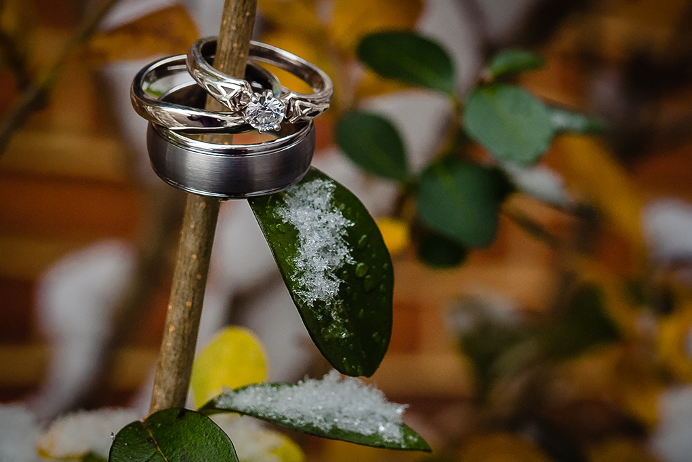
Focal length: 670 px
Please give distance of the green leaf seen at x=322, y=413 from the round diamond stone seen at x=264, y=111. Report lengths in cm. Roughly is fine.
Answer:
4 centimeters
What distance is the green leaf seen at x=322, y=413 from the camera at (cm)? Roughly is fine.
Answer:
9 centimeters
